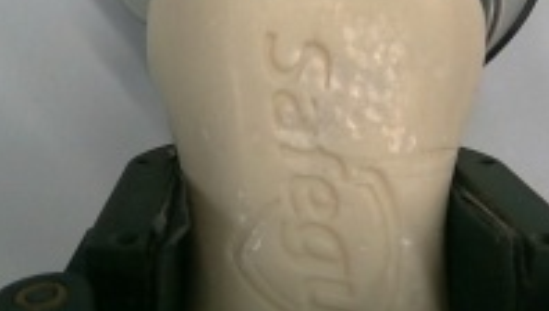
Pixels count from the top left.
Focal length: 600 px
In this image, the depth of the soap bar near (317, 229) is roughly 8.1 centimeters.
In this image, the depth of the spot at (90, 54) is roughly 18.7 centimeters.
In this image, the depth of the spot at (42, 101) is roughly 18.4 centimeters.
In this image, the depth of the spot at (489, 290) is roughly 7.8 centimeters.
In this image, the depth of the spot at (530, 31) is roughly 21.0 centimeters.
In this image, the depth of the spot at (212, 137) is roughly 8.2 centimeters.
